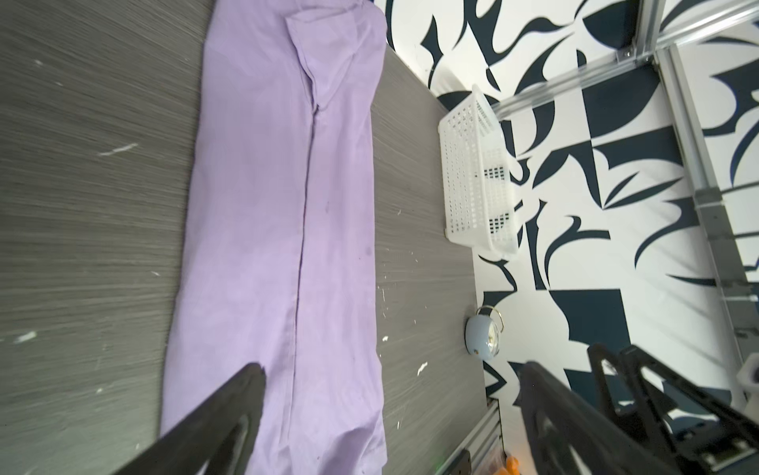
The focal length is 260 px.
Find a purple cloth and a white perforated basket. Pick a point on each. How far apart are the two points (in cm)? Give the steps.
Purple cloth: pixel (275, 299), depth ≈ 26.2 cm
White perforated basket: pixel (480, 223), depth ≈ 51.1 cm
Gap across the image ≈ 29.9 cm
Depth gap = 51.1 − 26.2 = 24.9 cm
Distance = √(gap across the image² + depth gap²) = √(29.9² + 24.9²) = 38.9 cm
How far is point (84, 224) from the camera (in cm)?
17.0
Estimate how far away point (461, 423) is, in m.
0.52
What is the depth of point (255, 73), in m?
0.28
